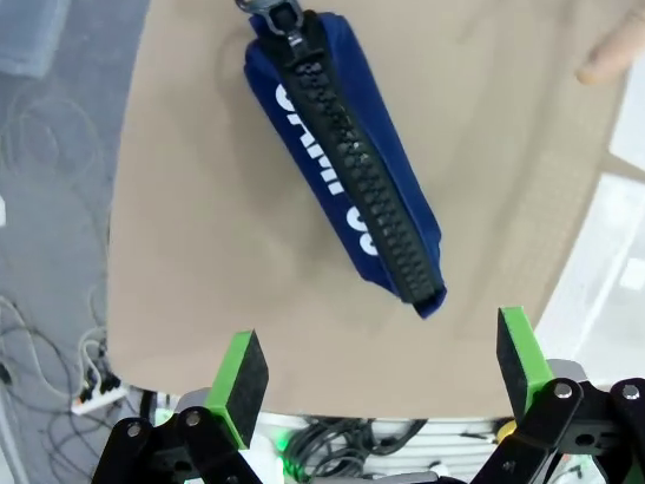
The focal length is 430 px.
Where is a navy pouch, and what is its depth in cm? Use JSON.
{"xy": [309, 76], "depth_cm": 21.3}
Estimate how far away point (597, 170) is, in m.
0.374
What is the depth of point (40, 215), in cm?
110.6
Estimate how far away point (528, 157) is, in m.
0.354
